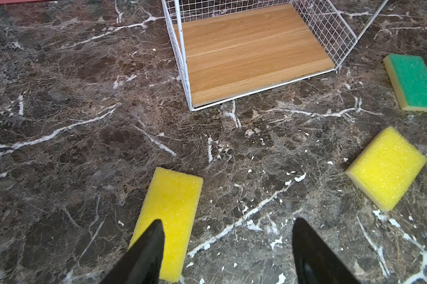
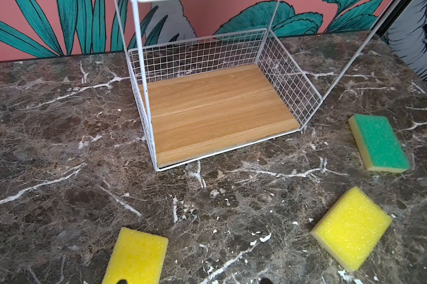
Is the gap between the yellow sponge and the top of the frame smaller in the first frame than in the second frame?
yes
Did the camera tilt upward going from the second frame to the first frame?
no
